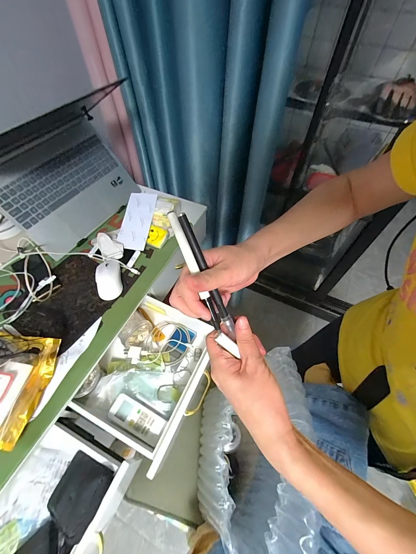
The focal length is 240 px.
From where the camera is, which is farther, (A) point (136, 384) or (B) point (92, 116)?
(B) point (92, 116)

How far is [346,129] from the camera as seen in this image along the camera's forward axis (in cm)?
156.6

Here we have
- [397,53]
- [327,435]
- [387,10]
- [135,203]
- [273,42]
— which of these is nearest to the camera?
[327,435]

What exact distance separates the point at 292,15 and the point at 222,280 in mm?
603

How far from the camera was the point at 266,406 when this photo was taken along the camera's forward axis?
215mm

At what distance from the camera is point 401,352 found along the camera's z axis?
0.875 feet

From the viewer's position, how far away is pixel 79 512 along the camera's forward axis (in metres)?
0.394

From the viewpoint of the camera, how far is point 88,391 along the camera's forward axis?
0.524 m

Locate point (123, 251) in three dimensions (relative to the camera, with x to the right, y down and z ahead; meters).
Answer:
(-0.235, -0.071, 0.653)

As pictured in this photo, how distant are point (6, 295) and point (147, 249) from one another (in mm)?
372

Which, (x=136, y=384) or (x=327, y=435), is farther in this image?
(x=136, y=384)

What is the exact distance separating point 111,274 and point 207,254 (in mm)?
440

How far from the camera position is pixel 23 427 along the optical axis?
427mm

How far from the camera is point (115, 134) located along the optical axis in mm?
849

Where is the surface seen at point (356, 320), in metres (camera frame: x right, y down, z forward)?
(0.290, 0.085, 0.461)

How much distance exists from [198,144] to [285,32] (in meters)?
0.376

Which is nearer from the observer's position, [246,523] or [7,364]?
[246,523]

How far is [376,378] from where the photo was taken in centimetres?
35.2

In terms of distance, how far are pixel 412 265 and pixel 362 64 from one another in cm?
171.3

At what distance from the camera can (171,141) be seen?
0.812 metres

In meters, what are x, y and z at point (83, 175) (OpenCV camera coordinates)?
(-0.373, -0.303, 0.705)

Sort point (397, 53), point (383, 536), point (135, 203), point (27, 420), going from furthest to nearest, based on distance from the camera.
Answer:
point (397, 53)
point (135, 203)
point (27, 420)
point (383, 536)

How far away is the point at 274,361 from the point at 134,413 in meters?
0.339
